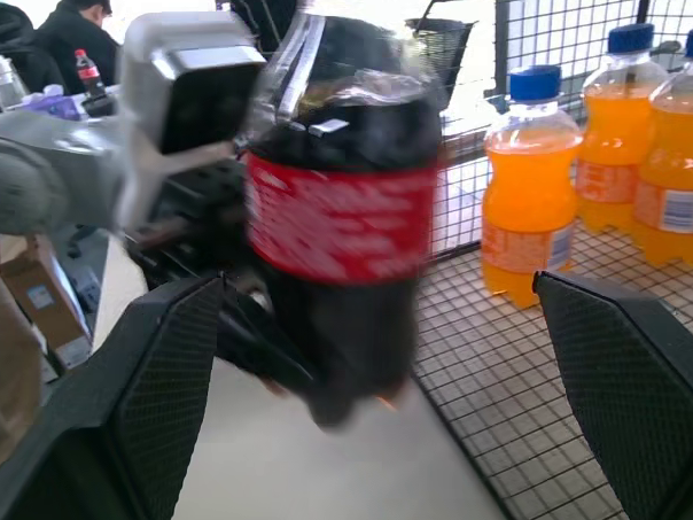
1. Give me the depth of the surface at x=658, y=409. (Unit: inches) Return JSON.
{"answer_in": 2.5}
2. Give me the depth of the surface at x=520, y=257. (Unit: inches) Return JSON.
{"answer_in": 12.3}
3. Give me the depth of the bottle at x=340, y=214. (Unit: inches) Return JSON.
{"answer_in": 4.6}
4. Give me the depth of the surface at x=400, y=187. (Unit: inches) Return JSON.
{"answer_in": 4.6}
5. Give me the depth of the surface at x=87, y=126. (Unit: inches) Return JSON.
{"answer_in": 10.0}
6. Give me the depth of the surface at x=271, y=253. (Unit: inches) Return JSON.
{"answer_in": 5.2}
